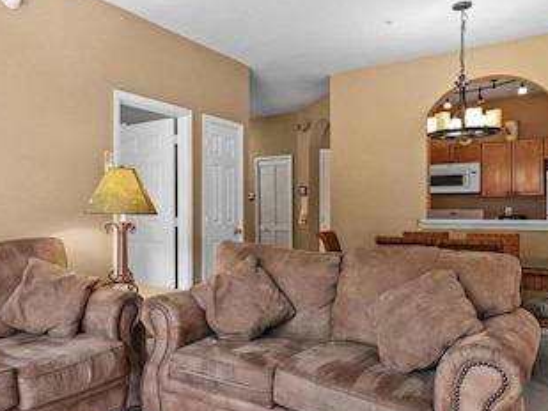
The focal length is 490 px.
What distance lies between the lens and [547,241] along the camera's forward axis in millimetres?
5139

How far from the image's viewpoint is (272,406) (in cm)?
211

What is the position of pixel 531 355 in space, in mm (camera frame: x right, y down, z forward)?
(905, 550, 2008)

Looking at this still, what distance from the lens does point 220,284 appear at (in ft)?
8.60

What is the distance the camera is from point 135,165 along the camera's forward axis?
15.8 feet

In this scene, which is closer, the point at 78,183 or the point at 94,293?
the point at 94,293

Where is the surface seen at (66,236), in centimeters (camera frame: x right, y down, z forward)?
(-152, 23, 336)

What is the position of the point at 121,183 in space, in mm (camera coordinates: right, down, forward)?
(-958, -138, 2927)

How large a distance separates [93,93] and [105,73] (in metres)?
0.21

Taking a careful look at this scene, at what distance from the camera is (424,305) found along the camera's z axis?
218cm

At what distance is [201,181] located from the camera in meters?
4.74

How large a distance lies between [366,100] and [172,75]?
2.38 m

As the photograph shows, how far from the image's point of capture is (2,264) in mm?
2475

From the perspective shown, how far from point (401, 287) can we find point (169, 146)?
292 centimetres

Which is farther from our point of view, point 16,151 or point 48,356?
point 16,151

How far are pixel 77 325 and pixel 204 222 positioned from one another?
96.7 inches

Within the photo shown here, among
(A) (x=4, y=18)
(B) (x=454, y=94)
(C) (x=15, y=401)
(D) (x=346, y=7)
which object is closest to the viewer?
(C) (x=15, y=401)

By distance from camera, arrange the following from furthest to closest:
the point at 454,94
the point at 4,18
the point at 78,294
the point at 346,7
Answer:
the point at 454,94, the point at 346,7, the point at 4,18, the point at 78,294

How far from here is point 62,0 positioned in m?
3.32

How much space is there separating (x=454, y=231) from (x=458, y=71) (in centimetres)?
160

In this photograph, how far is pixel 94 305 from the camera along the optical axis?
2453mm

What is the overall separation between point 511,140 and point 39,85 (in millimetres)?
6397

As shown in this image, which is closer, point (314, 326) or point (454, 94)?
point (314, 326)
